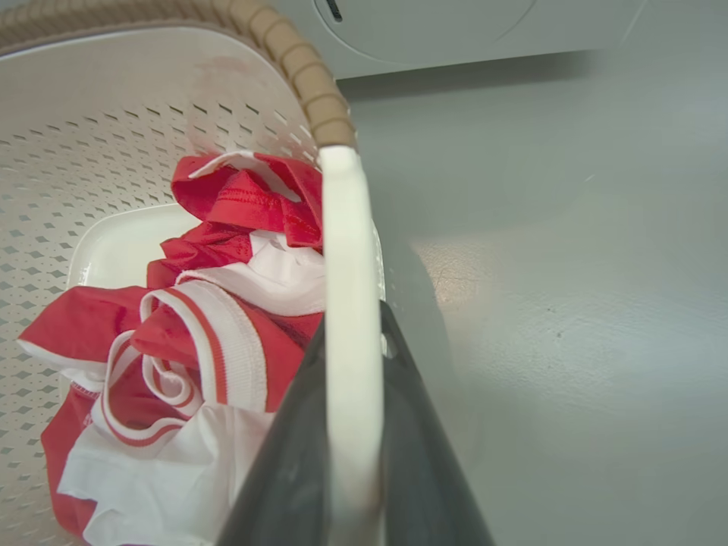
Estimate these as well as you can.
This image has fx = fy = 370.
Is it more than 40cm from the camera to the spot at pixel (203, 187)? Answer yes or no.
No
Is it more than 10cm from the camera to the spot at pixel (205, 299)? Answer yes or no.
Yes
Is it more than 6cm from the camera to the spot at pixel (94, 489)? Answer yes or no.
Yes
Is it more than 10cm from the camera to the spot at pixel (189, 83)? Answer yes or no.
Yes
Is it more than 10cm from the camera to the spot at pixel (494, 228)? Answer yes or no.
Yes
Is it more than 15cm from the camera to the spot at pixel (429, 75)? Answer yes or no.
Yes
